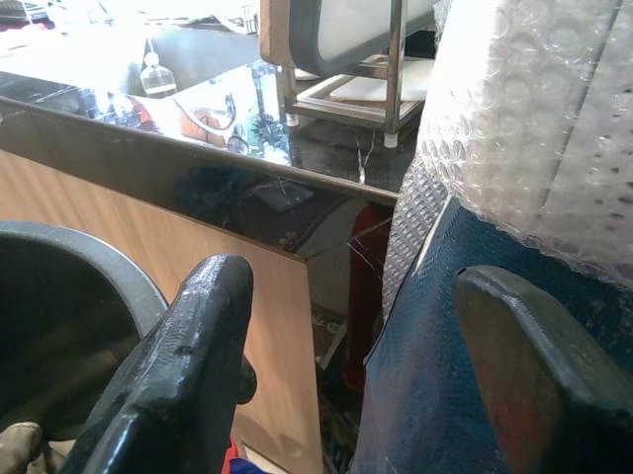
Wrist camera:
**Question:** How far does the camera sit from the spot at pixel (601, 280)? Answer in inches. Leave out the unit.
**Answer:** 4.9

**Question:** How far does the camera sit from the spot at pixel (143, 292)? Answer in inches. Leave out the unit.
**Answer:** 5.7

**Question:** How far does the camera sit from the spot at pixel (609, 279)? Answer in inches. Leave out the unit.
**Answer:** 4.8

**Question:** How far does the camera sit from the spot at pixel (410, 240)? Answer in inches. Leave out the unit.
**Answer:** 10.0

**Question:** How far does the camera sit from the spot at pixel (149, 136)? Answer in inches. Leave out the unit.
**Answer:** 17.4

